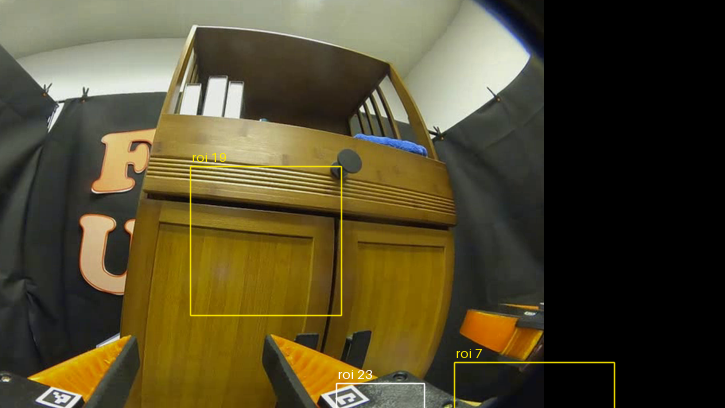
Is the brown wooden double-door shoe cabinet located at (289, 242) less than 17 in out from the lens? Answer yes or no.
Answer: yes
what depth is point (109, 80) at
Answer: 62.4 in
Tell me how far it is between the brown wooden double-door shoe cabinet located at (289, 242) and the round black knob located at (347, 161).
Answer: 5.8 in
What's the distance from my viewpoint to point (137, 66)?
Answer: 66.5 in
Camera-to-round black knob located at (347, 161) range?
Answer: 13.2 in
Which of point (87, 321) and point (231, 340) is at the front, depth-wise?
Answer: point (231, 340)
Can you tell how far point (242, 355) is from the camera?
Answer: 11.2 in
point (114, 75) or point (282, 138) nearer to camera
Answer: point (282, 138)
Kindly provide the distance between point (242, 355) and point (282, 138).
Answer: 13.7 in
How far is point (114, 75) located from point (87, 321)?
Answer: 83.9 in
